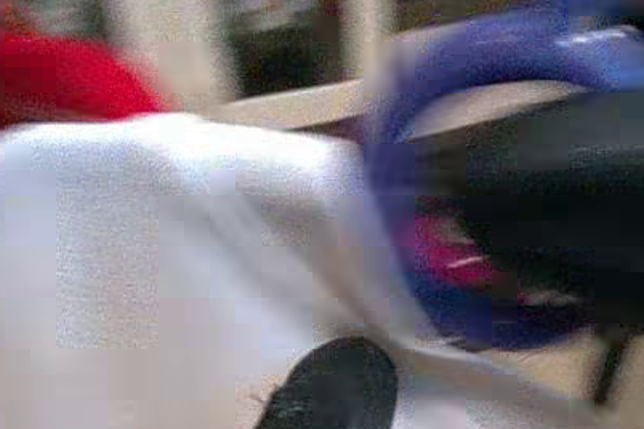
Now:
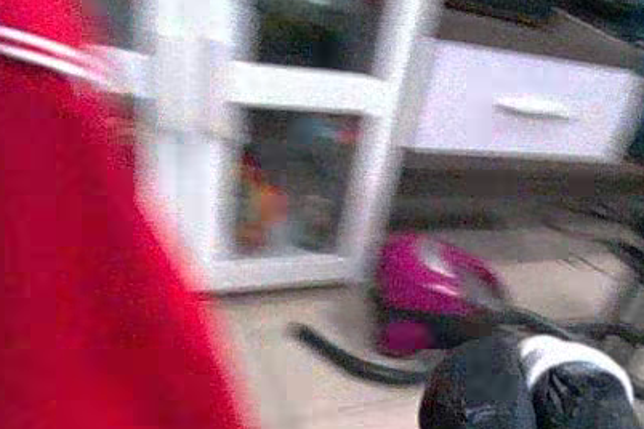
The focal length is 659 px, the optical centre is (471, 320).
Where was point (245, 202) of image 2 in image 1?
hidden
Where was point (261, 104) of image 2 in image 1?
hidden
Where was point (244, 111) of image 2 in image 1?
hidden
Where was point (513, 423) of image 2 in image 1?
on the gripper
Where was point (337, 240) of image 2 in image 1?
hidden
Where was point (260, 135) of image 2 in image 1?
hidden
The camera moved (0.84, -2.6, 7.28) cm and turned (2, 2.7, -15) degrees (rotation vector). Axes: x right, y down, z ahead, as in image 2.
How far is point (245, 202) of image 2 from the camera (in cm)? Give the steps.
In image 1: hidden, so can't triangulate
Depth by eye ≈ 112.5 cm
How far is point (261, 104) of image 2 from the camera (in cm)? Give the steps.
In image 1: hidden, so can't triangulate
Depth by eye ≈ 98.3 cm
